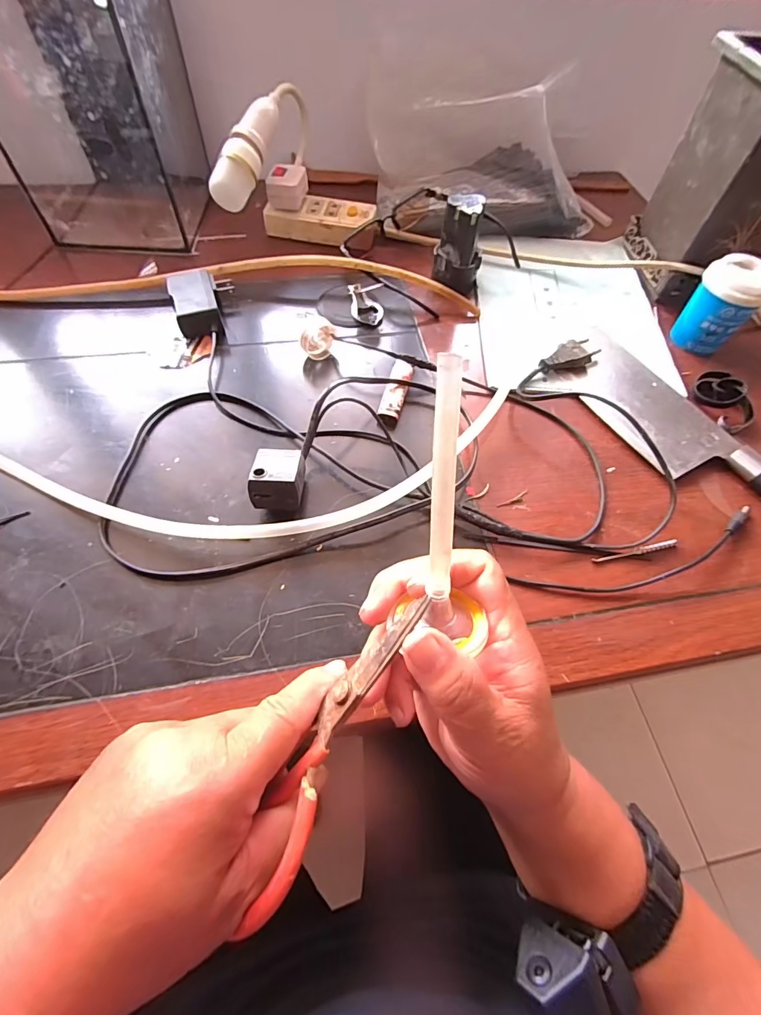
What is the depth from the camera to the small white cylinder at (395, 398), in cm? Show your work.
Edge pixels: (405, 361), (384, 423)
True span across the view ≈ 5.9 cm
Apparent span = √((405 - 384)² + (423 - 361)²) = 65 px
Focal length ≈ 440 px
Depth = focal length × true span / apparent span = 440 × 5.9 / 65 = 39.9 cm
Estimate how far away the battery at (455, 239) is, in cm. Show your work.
Edge pixels: (468, 194), (456, 293)
True span across the view ≈ 10.3 cm
Apparent span = √((468 - 456)² + (293 - 194)²) = 100 px
Depth = focal length × true span / apparent span = 440 × 10.3 / 100 = 45.3 cm
